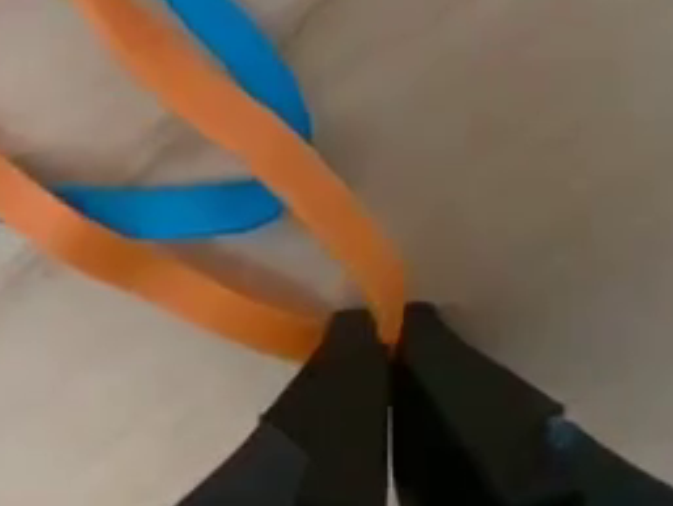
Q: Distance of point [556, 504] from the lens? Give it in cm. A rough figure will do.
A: 6 centimetres
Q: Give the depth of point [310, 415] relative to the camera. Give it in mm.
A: 76 millimetres
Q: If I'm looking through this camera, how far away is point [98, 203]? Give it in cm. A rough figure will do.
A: 9 centimetres
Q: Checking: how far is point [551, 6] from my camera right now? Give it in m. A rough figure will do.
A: 0.08 metres
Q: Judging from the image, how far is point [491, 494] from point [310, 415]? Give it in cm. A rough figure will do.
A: 2 centimetres
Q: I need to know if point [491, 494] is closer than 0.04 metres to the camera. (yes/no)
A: No
